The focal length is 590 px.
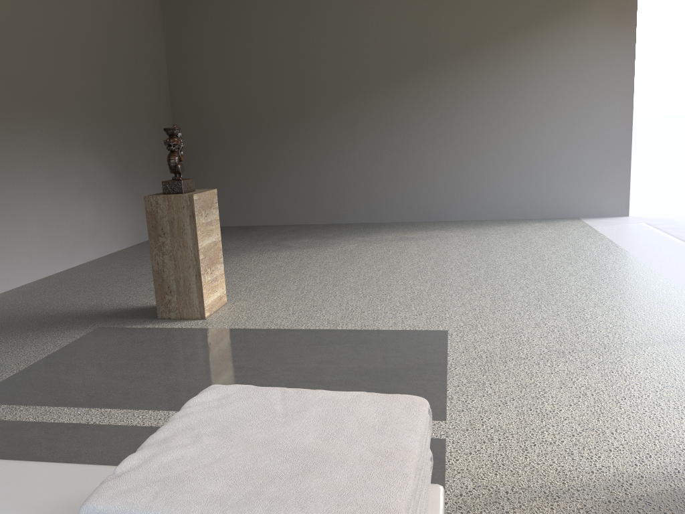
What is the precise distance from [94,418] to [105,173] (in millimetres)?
3782

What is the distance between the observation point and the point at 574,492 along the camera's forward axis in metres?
1.58

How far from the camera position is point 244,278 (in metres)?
4.25

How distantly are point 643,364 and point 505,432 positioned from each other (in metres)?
0.85

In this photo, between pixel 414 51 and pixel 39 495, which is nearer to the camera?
pixel 39 495

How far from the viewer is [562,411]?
2026mm

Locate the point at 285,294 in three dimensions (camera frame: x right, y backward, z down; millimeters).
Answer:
(-361, -3741, 276)

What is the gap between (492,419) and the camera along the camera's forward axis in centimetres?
200

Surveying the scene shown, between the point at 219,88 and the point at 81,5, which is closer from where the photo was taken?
the point at 81,5

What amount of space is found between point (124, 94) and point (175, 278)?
326 centimetres

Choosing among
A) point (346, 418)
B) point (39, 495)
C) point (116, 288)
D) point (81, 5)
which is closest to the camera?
point (346, 418)

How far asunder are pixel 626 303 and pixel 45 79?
4.45 metres

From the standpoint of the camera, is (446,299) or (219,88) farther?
(219,88)

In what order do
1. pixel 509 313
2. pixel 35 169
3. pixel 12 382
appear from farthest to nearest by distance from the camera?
pixel 35 169, pixel 509 313, pixel 12 382

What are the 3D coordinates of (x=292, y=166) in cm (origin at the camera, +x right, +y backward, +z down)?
(-56, -664, -95)

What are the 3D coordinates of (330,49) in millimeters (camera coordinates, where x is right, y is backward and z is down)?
(-125, -6318, -2142)

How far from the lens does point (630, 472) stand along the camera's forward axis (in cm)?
166

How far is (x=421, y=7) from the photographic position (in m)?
6.07

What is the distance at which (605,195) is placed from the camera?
6115 mm

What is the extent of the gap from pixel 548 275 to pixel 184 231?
232 centimetres

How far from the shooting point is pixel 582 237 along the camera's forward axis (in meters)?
5.12

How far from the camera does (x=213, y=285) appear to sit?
3.42 meters

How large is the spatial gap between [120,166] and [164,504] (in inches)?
221
